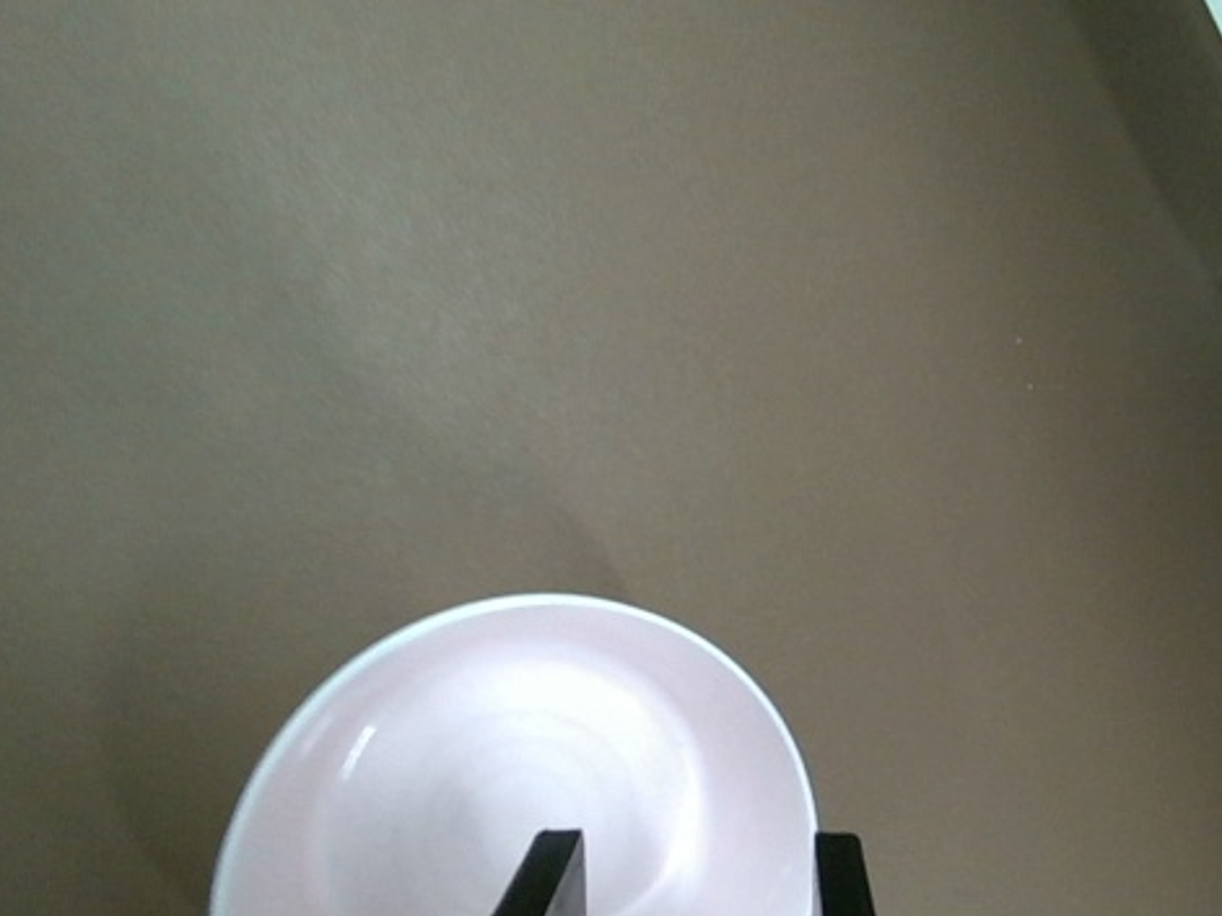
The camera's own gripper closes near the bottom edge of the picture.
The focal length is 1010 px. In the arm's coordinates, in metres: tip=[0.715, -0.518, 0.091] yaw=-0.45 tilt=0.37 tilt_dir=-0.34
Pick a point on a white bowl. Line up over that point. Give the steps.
White bowl: at (502, 720)
Spot straight below the gripper: (592, 755)
Offset right in the picture ≈ -0.021 m
Offset up in the picture ≈ 0.010 m
Picture right, in the arm's axes = (cos(yaw), sin(yaw)) = (cos(-0.45), sin(-0.45)) = (0.900, -0.435)
Picture up, in the arm's axes = (-sin(yaw), cos(yaw)) = (0.435, 0.900)
Move = offset right × picture right + offset up × picture up = -0.021 × (0.900, -0.435) + 0.010 × (0.435, 0.900) = (-0.015, 0.018) m
New position = tip + move = (0.715, -0.518) + (-0.015, 0.018) = (0.700, -0.500) m
Distance to move = √((-0.015)² + 0.018²) = 0.023 m
Already lined up (within 0.02 m)? 0.023 ≥ 0.02, so no
